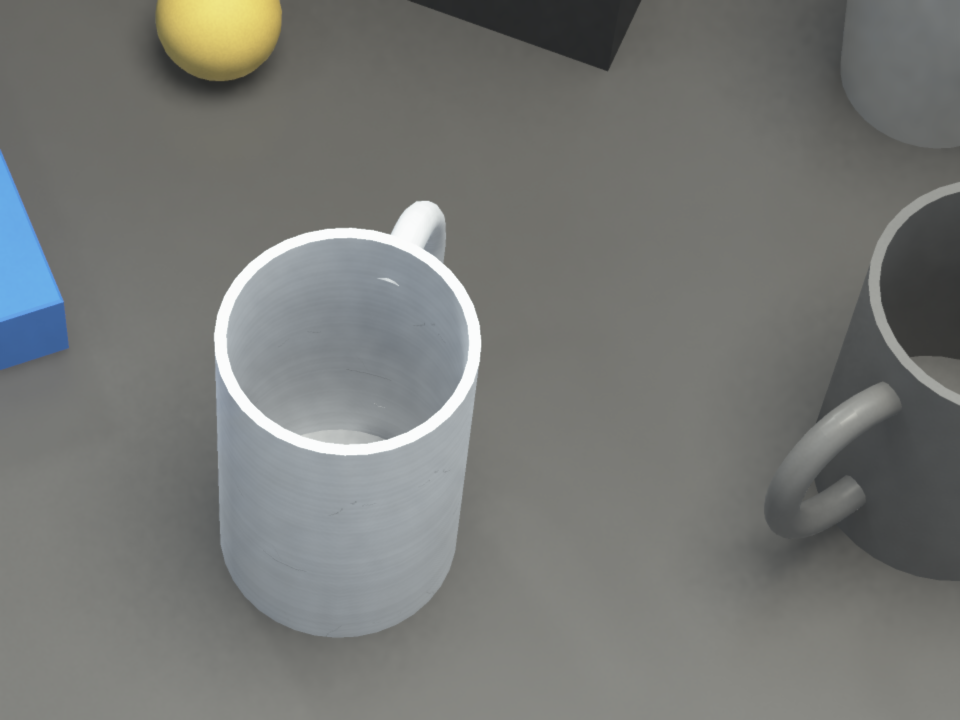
> What's the depth to pixel <900, 263>, in metres?
roughly 0.794 m
> i need the depth for the mug at <891, 407>
(Unit: metres)
roughly 0.754 m
> Compared with pixel <906, 143>, is pixel <951, 406> farther from the camera?
no
> In this photo, does pixel <738, 335> lie less than 2 m from the point the shot was taken from?
yes
> I want to know how far the mug at <891, 407> is from pixel <951, 406>. (Unit: metres)
roughly 0.019 m
